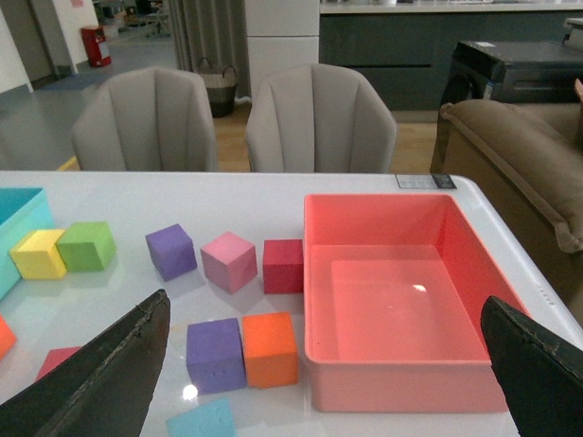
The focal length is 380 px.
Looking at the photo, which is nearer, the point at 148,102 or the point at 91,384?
the point at 91,384

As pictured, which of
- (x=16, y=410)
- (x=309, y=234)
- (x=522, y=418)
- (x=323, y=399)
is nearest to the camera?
(x=16, y=410)

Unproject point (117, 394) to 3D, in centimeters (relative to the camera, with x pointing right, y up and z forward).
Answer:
(-3.5, -3.6, 7.5)

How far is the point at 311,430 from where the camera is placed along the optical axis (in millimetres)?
405

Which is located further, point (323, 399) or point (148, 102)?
point (148, 102)

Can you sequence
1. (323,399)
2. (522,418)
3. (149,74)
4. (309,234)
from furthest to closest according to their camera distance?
1. (149,74)
2. (309,234)
3. (323,399)
4. (522,418)

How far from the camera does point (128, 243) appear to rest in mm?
698

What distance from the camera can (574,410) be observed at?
0.070 meters

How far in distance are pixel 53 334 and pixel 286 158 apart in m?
0.839

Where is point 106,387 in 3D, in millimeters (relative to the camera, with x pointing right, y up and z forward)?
(-35, -32, 71)

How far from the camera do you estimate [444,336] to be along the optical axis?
0.501m

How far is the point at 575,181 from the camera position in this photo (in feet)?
3.174

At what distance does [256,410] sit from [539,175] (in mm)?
1037

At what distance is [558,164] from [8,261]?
129.8 cm

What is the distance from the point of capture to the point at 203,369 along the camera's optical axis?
1.365 ft

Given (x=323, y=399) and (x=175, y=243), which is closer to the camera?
(x=323, y=399)

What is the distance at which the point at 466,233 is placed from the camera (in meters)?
0.551

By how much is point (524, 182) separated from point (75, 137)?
1348 millimetres

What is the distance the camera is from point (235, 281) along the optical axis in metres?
0.575

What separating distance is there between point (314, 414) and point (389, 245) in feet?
1.104

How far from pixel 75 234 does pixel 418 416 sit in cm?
56.9

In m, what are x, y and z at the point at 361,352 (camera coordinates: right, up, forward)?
(0.090, -0.173, 0.482)

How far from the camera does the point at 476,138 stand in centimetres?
141.2
